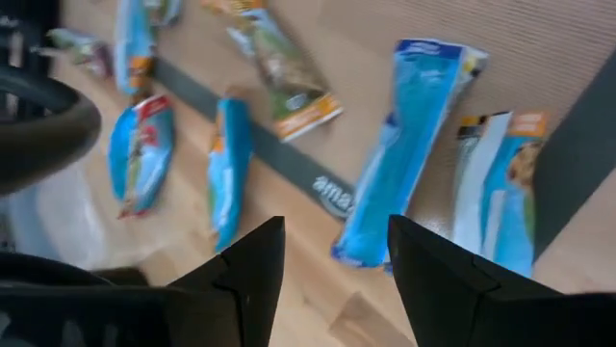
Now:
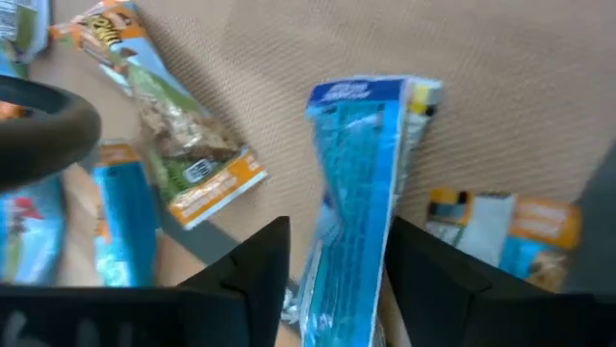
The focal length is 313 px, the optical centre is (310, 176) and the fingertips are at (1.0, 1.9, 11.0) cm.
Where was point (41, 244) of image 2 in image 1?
[153, 165]
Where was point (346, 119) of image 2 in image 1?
[421, 66]
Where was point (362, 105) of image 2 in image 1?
[433, 59]
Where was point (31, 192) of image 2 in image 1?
[155, 123]
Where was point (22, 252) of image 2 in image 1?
[140, 171]
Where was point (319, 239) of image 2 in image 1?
[381, 145]
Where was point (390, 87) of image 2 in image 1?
[454, 50]
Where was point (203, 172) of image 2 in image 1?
[298, 103]
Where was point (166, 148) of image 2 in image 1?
[276, 84]
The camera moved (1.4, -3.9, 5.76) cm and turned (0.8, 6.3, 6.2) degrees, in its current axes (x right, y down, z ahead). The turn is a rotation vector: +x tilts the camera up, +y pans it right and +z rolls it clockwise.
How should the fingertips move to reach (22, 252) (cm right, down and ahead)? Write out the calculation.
Match in image 1: (140, 171)
Lens distortion: small
Without the rotation = (140, 171) rotated by (-0.8, -6.3, -6.2) degrees = (93, 197)
Disparity in x = 93 - 22 = 71 px
Pixels from centre = 93 - 310 = -217 px
Depth = (focal length · move right - pixels from centre · move ahead) / disparity = (313 · 1.4 - (-217) · 5.76) / 71 = (438.2 - (-1249.92)) / 71 = 1688.12 / 71 = 23.8 cm
Right of the camera ≈ -22.2 cm
Down from the camera ≈ 5.8 cm
Offset = (right, down, depth) - fingertips = (-22.2, 5.8, 23.8) - (1.0, 1.9, 11.0) = (-23.2, 3.9, 12.8) cm
Between the fingers? no
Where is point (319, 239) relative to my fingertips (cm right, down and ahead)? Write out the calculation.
Match in image 1: (381, 145)
Lens distortion: small
Without the rotation = (381, 145) rotated by (-0.8, -6.3, -6.2) degrees = (342, 144)
Disparity in y = 144 - 239 = -95 px
Pixels from centre = 144 - 176 = -32 px
Depth = (focal length · move down - pixels from centre · move ahead) / disparity = (313 · (-3.9) - (-32) · 5.76) / (-95) = (-1220.7 - (-184.32)) / (-95) = -1036.38 / (-95) = 10.9 cm
Right of the camera = (x - centre x) · depth / focal length = (319 - 310) · 10.9 / 313 = 0.3 cm
Down from the camera = (y - centre y) · depth / focal length = (239 - 176) · 10.9 / 313 = 2.2 cm
Offset = (right, down, depth) - fingertips = (0.3, 2.2, 10.9) - (1.0, 1.9, 11.0) = (-0.7, 0.3, -0.1) cm
Between the fingers? yes
